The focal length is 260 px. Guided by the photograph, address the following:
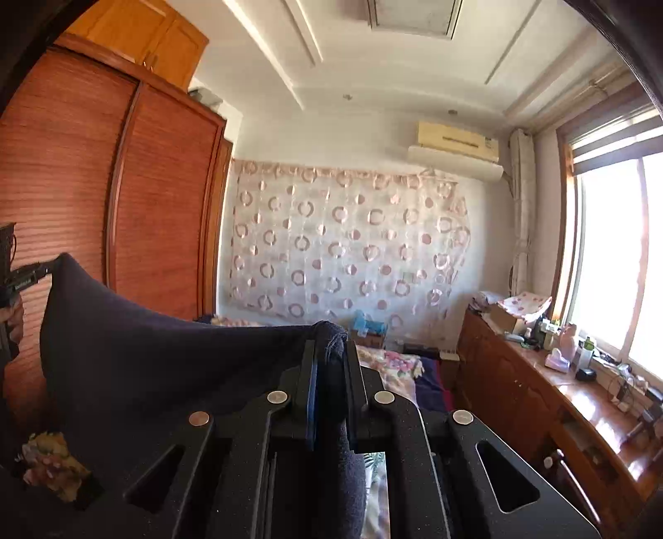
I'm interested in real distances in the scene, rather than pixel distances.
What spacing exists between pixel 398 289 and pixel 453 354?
83.5 cm

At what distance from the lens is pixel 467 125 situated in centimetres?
185.5

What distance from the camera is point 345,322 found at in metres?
2.417

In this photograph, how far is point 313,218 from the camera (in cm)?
231.1

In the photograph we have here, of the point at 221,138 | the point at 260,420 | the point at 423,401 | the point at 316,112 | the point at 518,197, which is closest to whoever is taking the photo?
the point at 260,420

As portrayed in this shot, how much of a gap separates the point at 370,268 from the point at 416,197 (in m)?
0.763

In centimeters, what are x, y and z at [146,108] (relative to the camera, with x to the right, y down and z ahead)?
(-82.1, -79.0, 72.8)

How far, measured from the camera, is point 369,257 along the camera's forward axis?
7.520ft

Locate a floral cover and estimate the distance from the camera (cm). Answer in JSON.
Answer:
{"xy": [394, 369], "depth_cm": 146.8}

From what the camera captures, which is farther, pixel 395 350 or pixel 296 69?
pixel 395 350

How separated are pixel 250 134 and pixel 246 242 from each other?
45.75 inches

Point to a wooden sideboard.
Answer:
(559, 393)

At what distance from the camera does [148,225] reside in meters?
0.992

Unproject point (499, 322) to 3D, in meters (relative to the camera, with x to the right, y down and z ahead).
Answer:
(1.241, 0.277, 1.605)

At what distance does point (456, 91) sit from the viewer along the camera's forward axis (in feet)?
4.723

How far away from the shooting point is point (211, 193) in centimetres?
144.9

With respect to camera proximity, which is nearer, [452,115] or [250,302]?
[452,115]

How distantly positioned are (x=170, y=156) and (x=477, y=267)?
2.506 metres

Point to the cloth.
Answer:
[145,357]

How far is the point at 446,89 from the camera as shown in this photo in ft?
4.800
